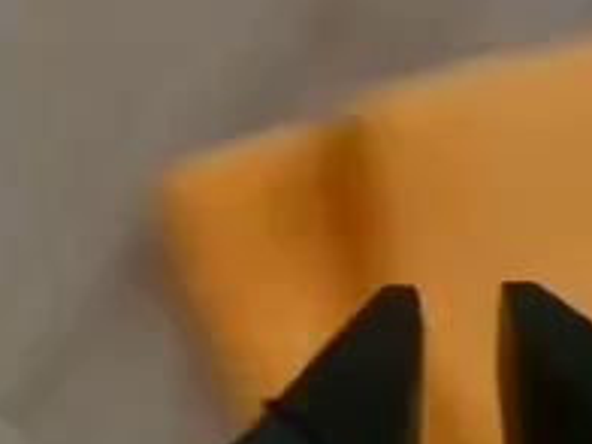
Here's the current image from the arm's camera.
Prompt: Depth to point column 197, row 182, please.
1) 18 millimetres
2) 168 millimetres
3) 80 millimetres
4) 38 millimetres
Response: 2

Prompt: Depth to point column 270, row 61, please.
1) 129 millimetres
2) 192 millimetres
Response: 2

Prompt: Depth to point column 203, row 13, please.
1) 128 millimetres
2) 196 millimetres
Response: 2

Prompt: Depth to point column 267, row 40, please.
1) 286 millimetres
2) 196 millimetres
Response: 2

